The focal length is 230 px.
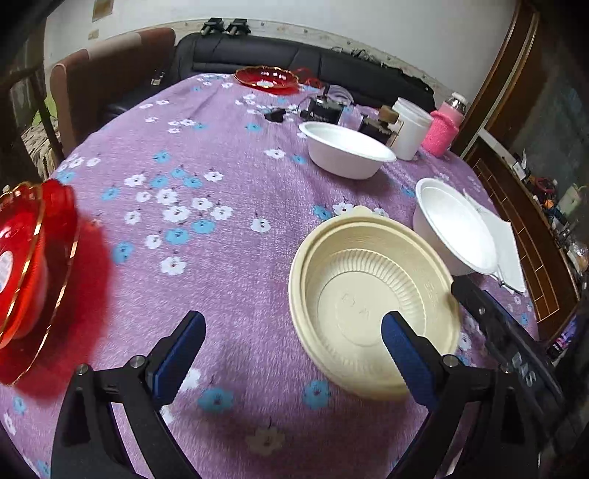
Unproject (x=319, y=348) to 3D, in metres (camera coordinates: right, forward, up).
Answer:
(0.014, 0.118, -0.056)

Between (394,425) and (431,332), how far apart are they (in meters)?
0.086

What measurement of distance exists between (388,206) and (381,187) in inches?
1.42

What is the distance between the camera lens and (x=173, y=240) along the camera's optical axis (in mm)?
180

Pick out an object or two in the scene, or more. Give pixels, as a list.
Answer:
- red plate [26,262]

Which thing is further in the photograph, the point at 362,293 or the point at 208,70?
the point at 208,70

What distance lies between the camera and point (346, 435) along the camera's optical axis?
0.121 m

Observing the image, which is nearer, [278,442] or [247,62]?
[278,442]

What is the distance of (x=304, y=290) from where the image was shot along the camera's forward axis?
144 mm

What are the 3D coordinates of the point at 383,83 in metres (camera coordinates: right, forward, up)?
(0.559, 1.060, 1.033)

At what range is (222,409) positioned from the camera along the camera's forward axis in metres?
0.117

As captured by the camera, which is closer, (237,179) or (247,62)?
(237,179)

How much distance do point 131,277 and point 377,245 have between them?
216 mm

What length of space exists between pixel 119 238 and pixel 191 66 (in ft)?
4.866

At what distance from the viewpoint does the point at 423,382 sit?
2.46 inches

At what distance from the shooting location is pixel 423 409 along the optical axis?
0.139 meters

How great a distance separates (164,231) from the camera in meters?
0.182

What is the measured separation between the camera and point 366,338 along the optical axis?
0.170m
